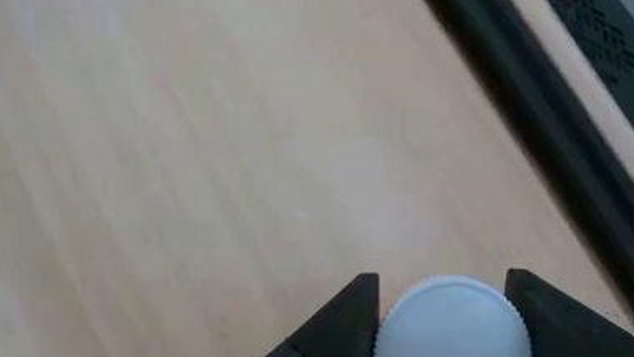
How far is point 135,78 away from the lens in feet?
0.539

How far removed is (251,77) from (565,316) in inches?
4.59

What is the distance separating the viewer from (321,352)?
70 mm

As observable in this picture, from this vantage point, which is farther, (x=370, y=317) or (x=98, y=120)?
(x=98, y=120)

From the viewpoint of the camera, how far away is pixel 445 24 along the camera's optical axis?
20.9 centimetres

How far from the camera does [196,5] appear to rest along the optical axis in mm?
170

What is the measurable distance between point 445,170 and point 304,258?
5.0cm

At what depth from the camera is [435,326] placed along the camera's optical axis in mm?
85

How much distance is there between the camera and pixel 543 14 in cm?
21.6

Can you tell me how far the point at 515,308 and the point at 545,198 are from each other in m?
0.080

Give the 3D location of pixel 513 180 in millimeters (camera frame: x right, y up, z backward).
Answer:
(61, -1, -159)

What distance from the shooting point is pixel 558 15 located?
530 mm

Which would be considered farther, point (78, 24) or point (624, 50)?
point (624, 50)

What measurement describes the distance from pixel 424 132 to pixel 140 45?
88 mm

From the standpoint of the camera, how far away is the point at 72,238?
0.154 meters

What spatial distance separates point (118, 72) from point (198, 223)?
50 millimetres

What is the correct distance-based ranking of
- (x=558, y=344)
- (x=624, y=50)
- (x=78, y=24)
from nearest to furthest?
(x=558, y=344)
(x=78, y=24)
(x=624, y=50)

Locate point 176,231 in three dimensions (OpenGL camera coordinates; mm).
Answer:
(-38, -15, -155)

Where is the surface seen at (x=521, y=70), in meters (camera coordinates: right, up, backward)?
(0.078, 0.041, -0.197)

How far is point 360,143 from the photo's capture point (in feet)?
0.529

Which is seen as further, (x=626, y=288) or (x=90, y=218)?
(x=626, y=288)

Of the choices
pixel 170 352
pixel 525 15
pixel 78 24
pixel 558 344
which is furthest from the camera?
pixel 525 15

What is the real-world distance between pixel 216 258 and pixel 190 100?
0.154 ft
